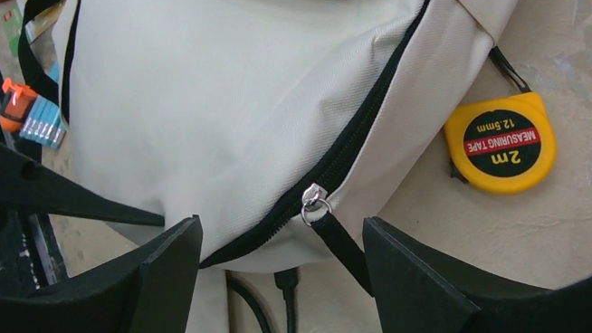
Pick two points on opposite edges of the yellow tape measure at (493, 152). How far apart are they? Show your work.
Physical span ≈ 6.5 cm
Edge pixels: (473, 185), (532, 92)
Span in the image = √((532 − 473)² + (185 − 92)²) = 110 px
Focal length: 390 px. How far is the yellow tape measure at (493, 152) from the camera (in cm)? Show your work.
Depth = focal length × physical span / span in the image = 390 × 6.5 / 110 = 23.0 cm
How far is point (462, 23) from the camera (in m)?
0.189
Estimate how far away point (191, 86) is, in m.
0.234
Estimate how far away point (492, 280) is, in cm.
7.8
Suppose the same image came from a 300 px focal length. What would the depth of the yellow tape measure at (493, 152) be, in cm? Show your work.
Depth = focal length × physical span / span in the image = 300 × 6.5 / 110 = 17.7 cm
